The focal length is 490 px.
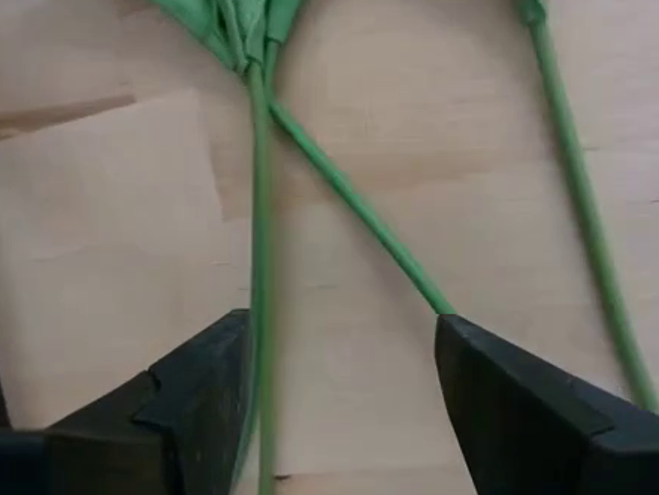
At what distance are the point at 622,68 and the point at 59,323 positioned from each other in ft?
0.645

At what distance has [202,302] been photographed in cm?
16.1

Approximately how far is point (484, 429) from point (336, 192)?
0.083 metres

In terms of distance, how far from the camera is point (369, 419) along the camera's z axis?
15.6 centimetres

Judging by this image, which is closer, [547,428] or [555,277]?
[547,428]

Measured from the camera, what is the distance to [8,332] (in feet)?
0.580

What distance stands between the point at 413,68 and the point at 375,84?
0.011 meters

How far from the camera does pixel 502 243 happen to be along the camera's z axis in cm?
14.2

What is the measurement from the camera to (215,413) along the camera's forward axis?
0.074 metres

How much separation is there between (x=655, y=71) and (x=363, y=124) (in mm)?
77

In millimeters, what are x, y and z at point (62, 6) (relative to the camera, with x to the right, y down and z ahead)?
(-89, -80, 156)

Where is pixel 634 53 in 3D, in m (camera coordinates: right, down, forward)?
(0.080, -0.051, 0.130)

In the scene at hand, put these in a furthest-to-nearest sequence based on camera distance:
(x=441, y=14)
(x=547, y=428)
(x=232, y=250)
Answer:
(x=232, y=250), (x=441, y=14), (x=547, y=428)

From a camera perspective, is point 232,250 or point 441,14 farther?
point 232,250

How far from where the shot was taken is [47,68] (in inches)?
6.30

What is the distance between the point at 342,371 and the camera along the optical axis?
155mm

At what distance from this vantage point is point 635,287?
0.449ft

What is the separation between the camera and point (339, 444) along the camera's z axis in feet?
0.520

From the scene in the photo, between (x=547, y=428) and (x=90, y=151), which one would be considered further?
(x=90, y=151)

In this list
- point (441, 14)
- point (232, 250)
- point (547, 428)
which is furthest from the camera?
point (232, 250)

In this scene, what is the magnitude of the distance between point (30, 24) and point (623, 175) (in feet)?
0.628

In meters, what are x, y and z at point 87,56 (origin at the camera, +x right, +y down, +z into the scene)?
(-0.081, -0.064, 0.157)

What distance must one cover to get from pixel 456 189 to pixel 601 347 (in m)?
0.061
